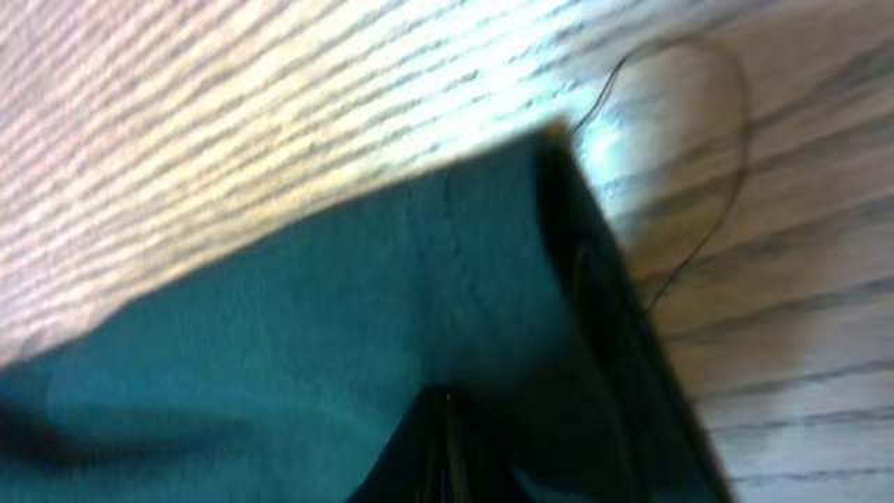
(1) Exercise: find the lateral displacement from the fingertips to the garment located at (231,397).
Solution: Looks like 2.2 inches to the left.
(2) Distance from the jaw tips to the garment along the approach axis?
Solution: 0.7 inches more.
